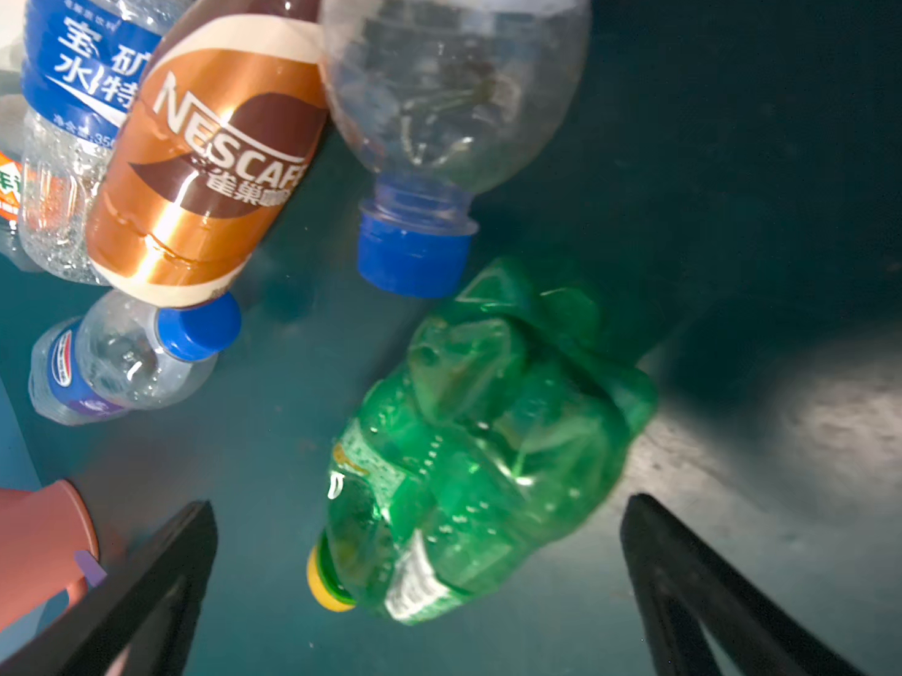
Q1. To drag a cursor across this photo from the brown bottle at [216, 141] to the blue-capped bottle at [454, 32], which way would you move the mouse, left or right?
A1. right

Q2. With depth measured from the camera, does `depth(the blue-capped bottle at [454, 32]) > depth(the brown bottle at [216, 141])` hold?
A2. no

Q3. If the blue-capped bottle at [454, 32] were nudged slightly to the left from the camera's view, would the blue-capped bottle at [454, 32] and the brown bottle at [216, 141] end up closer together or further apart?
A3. closer together

